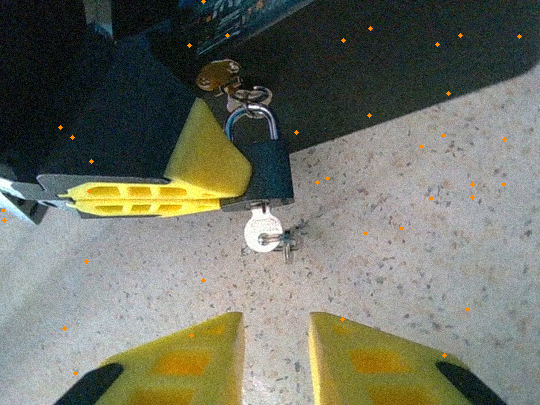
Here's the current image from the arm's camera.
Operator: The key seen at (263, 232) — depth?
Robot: The camera is 140 millimeters from the key seen at (263, 232).
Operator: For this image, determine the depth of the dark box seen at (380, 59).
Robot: 135 millimeters or so.
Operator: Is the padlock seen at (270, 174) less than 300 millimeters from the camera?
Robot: Yes
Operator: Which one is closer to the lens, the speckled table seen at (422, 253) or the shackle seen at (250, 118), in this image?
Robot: the speckled table
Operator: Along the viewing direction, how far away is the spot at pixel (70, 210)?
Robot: It's 133 millimeters away.
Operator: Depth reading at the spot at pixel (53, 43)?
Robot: 100 millimeters.
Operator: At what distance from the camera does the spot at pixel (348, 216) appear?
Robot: It's 171 millimeters away.
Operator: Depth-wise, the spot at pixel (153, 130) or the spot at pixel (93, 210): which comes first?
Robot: Going with the spot at pixel (153, 130).
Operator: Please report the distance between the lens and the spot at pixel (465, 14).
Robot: 115 millimeters or so.
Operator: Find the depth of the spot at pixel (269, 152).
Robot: Maybe 141 millimeters.
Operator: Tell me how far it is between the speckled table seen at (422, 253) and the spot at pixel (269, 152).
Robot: 80 millimeters
